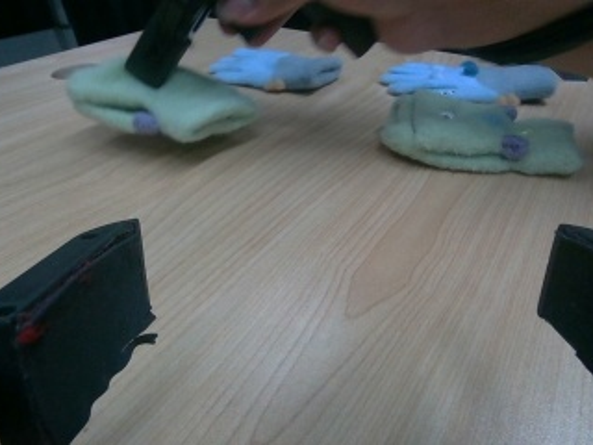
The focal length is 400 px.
Taking 0.14 m as the threshold, is the spot at x=252, y=230 beyond it from the camera? Return a boolean.
Answer: True
Please verify whether the lens is less than 0.32 m from the spot at x=351, y=203. Return a boolean.
Answer: True
The green glove at x=164, y=102 or the spot at x=282, y=345: which one is farther away from the camera? Answer in a sentence.
Answer: The green glove at x=164, y=102 is the farther one.
Guess how far the spot at x=6, y=260 is from the lens. Tell me briefly.
Answer: Maybe 0.190 m.
Is the spot at x=106, y=340 or the spot at x=416, y=351 the nearer one? Answer in a sentence.
Answer: The spot at x=106, y=340 is closest.
So how far away from us is the spot at x=88, y=284 in this picture? Answer in a sentence.
Answer: That's 0.070 m.
